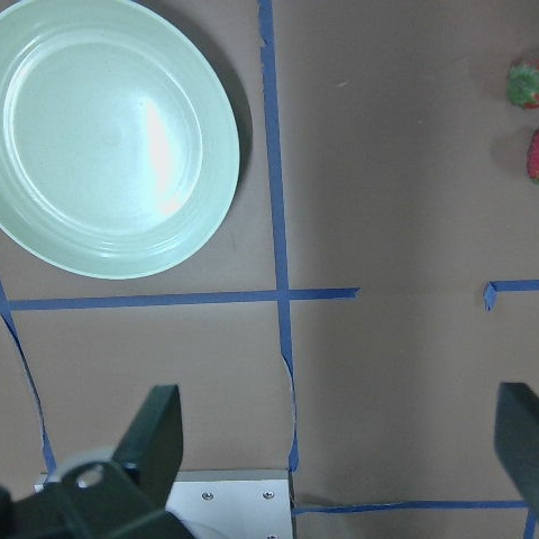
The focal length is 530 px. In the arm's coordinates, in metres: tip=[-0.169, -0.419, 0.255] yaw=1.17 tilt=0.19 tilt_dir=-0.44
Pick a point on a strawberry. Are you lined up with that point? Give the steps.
Strawberry: pixel (531, 89)
Where the gripper would land: (323, 187)
Gap right in the image ≈ 0.135 m
Gap up in the image ≈ 0.069 m
Image right, in the arm's axes = (cos(yaw), sin(yaw)) = (cos(1.17), sin(1.17)) = (0.390, 0.921)
Image up, in the arm's axes = (-sin(yaw), cos(yaw)) = (-0.921, 0.390)
Move = gap right · image right + gap up · image up = 0.135 · (0.390, 0.921) + 0.069 · (-0.921, 0.390) = (-0.011, 0.151) m
New position = tip + move = (-0.169, -0.419) + (-0.011, 0.151) = (-0.180, -0.268) m
Distance to move = √((-0.011)² + 0.151²) = 0.151 m
Lined up (within 0.02 m)? 0.151 ≥ 0.02, so no
